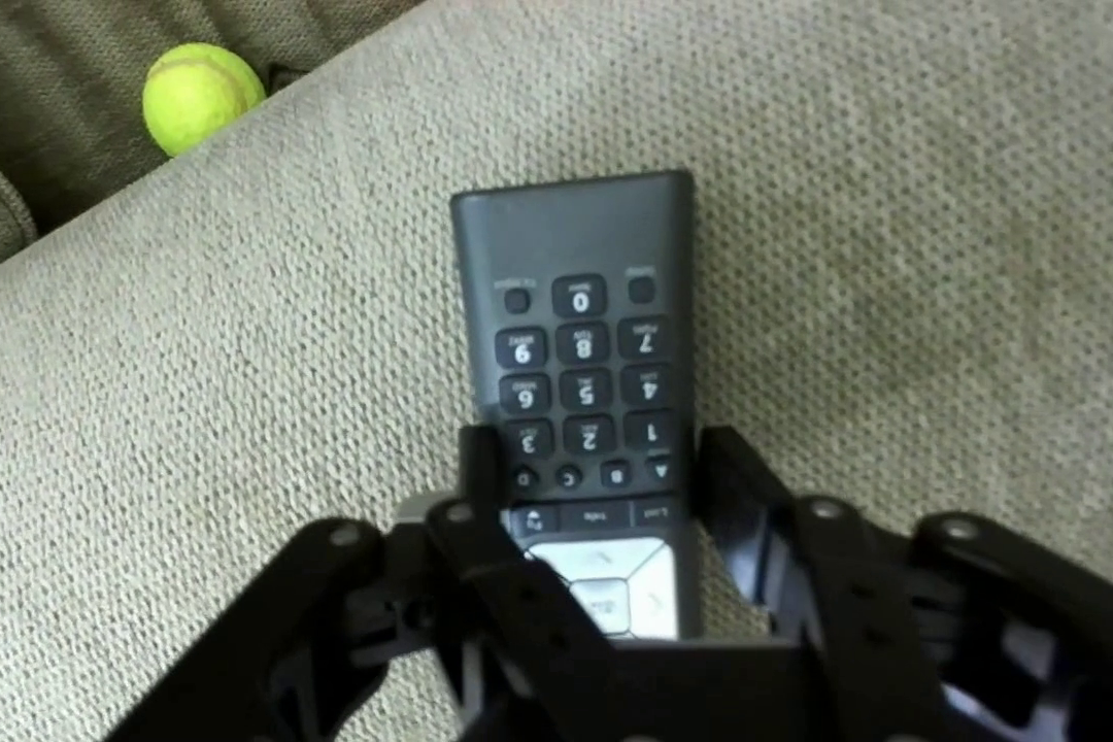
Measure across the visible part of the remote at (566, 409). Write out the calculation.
Real size ≈ 4.5 cm
Edge pixels: (478, 414), (693, 404)
Size in the image = √((693 − 478)² + (414 − 404)²) = 215 px
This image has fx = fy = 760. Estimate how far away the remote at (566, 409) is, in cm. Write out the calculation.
Depth = focal length × real size ÷ size in the image = 760 × 4.5 ÷ 215 = 15.9 cm
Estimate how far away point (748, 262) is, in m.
0.171
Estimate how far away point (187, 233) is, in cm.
22.3
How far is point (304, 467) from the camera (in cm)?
19.0
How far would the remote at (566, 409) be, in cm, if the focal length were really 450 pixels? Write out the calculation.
Depth = focal length × real size ÷ size in the image = 450 × 4.5 ÷ 215 = 9.4 cm
